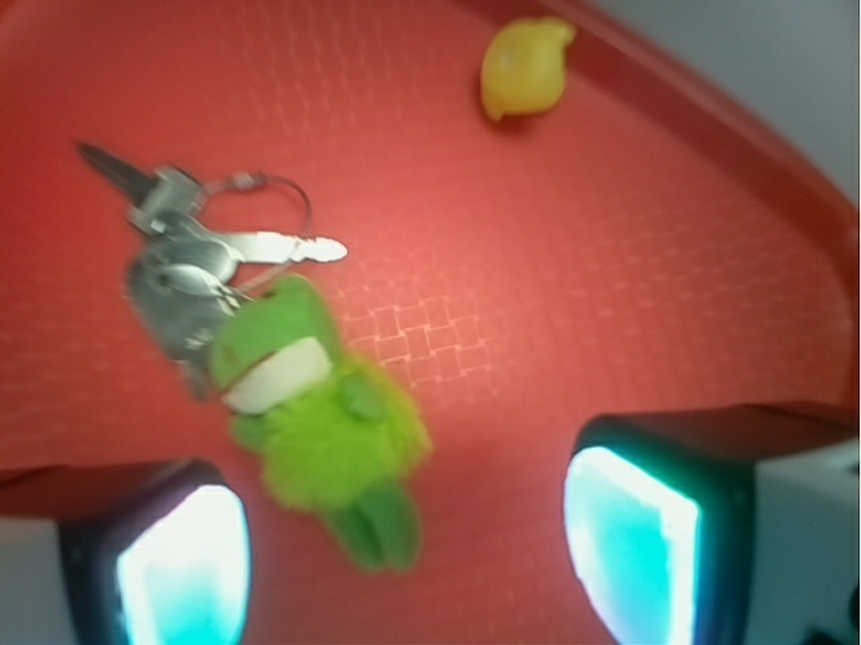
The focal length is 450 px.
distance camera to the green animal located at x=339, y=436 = 10.3 centimeters
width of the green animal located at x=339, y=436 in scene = 4.1 centimeters
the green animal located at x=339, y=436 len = 7.1 centimeters
